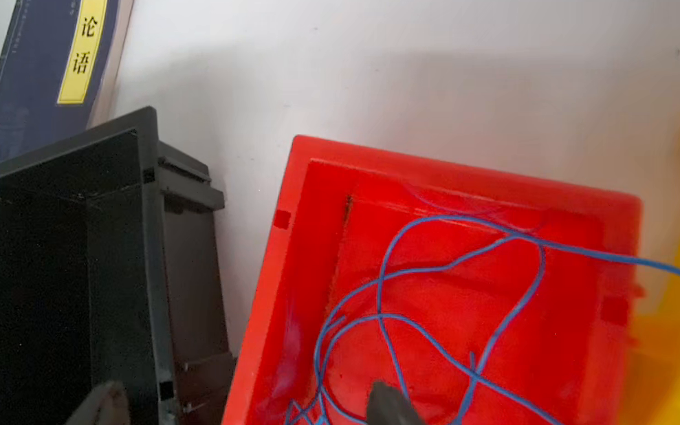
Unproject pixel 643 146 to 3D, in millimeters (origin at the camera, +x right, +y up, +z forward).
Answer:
(134, 31, 247)

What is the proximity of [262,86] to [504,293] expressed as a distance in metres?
0.17

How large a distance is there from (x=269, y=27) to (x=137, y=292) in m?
0.18

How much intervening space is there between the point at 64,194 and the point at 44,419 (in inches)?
4.84

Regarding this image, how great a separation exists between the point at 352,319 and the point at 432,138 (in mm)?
100

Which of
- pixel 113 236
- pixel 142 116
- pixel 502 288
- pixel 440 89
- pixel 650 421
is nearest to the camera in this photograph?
pixel 650 421

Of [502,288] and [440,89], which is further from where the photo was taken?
[440,89]

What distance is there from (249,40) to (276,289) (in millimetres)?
179

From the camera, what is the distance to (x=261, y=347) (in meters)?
0.19

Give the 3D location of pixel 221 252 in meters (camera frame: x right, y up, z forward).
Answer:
(-0.073, -0.022, 0.279)

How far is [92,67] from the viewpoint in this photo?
309 millimetres

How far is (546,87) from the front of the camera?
25.9cm

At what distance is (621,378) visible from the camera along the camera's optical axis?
0.548 feet

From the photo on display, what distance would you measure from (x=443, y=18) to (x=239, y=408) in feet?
0.72

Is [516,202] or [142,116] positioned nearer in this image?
[516,202]

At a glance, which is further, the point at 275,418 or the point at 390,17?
the point at 390,17

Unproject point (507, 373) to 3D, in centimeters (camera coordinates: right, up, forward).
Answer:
(7.0, -6.5, 24.1)

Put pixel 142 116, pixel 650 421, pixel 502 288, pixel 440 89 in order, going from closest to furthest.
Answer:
1. pixel 650 421
2. pixel 142 116
3. pixel 502 288
4. pixel 440 89

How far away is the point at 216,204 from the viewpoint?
0.869 feet

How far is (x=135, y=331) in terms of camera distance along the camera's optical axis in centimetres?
28.1

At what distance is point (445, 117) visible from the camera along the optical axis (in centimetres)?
26.7

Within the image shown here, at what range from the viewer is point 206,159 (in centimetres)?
29.2

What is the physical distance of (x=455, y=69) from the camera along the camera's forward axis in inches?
10.61
